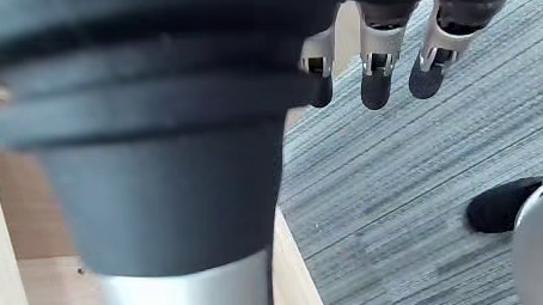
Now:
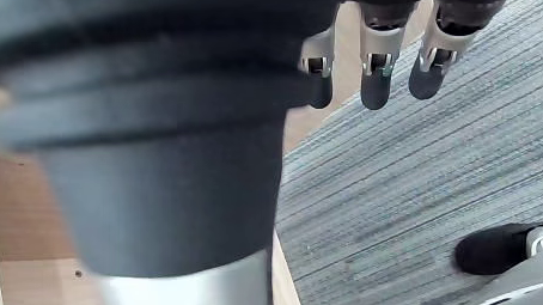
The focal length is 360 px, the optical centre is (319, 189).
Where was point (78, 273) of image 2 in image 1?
[80, 271]
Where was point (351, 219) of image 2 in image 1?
[358, 192]
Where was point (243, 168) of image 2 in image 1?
on the gripper
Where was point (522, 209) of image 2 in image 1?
[531, 164]
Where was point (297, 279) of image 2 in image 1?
[307, 258]
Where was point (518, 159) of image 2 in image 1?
[523, 115]
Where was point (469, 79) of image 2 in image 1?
hidden
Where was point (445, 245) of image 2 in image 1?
[456, 208]
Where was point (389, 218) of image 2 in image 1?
[397, 187]
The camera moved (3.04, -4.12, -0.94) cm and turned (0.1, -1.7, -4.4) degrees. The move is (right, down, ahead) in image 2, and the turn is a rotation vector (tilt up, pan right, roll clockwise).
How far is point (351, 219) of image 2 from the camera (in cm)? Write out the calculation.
Same point in image 1: (358, 192)
Lens distortion: small
Without the rotation = (358, 192) rotated by (-0.1, 1.7, 4.4) degrees = (368, 196)
Shift in y = 196 - 219 = -23 px
Pixels from centre = 196 - 189 = 7 px
Depth = (focal length * move down - pixels from centre * move ahead) / shift = (360 * (-4.12) - 7 * (-0.94)) / (-23) = (-1483.2 - (-6.58)) / (-23) = -1476.62 / (-23) = 64.2 cm
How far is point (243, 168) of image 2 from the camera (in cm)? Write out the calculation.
Same point in image 1: it moves with the camera, so can't triangulate
Estimated depth ~ 6.2 cm
